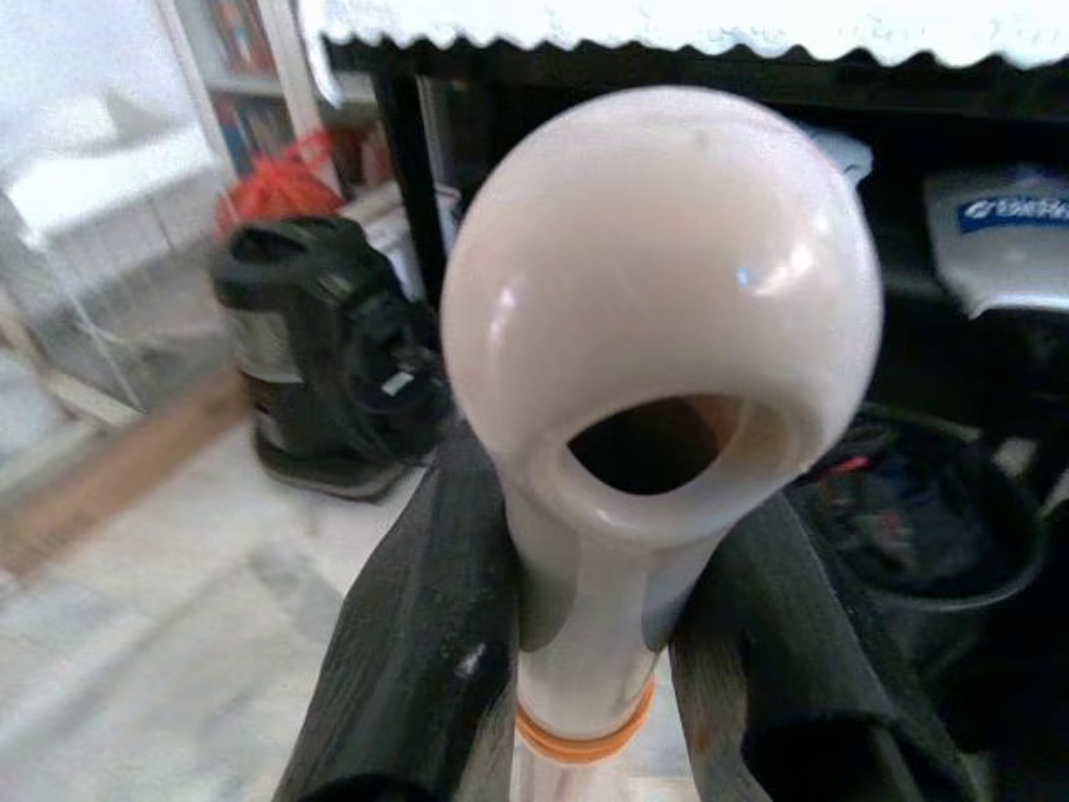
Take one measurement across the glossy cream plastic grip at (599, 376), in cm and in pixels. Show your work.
Real span ≈ 3.4 cm
Edges: (449, 264), (764, 499)
Span in pixels = √((764 − 449)² + (499 − 264)²) = 393 px
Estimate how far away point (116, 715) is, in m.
0.837
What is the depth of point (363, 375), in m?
0.918
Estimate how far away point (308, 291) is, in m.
0.888
